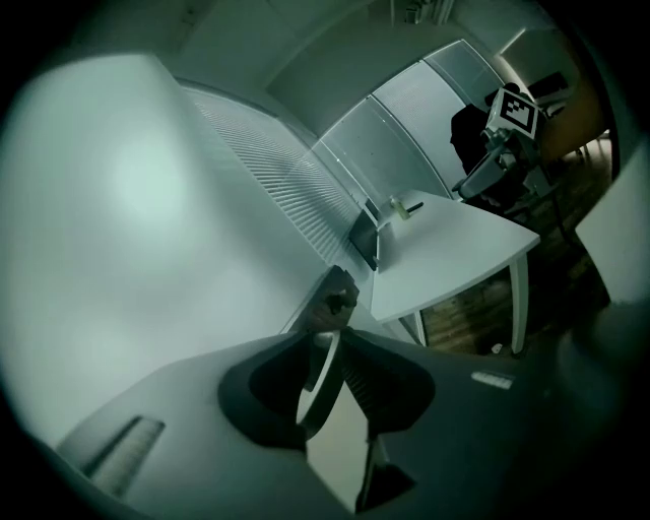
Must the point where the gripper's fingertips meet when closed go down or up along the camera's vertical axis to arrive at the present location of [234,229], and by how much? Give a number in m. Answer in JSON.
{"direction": "up", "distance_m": 0.115}

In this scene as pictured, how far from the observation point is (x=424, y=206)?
96.9 cm

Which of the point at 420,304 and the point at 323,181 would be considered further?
the point at 323,181

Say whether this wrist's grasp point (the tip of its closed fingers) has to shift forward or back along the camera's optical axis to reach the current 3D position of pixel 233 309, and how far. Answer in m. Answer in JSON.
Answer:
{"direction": "forward", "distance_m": 0.120}

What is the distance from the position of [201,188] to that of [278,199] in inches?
9.95

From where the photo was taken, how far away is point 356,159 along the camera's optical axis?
214.0 centimetres

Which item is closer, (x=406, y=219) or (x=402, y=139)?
(x=406, y=219)

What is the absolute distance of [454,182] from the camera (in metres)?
1.753

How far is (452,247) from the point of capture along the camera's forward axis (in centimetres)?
46.2

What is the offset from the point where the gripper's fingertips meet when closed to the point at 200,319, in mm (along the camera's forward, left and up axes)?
(73, 194, -41)

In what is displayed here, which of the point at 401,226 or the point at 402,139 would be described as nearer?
the point at 401,226

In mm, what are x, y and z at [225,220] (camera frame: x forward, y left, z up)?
(301, 219, 79)

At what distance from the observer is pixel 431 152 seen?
1.723 meters

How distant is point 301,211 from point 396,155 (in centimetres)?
223.1

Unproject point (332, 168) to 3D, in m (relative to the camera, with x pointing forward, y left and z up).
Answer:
(1.528, -0.084, 0.964)

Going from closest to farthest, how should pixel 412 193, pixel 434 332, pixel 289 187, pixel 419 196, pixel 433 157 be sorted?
1. pixel 289 187
2. pixel 434 332
3. pixel 419 196
4. pixel 412 193
5. pixel 433 157

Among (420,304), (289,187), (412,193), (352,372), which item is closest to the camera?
(352,372)

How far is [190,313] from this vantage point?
176 millimetres

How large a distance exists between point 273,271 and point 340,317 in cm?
19.7

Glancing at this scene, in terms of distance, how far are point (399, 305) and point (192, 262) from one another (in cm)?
54.5

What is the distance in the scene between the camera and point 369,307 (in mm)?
550

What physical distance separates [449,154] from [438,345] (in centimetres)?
248.3

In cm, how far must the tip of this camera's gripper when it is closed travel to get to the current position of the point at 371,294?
55.3

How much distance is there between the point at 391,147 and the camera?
1.896 meters

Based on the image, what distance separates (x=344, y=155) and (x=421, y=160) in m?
1.188

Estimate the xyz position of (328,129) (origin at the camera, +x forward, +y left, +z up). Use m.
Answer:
(2.030, -0.058, 2.031)

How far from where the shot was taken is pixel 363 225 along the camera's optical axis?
945 millimetres
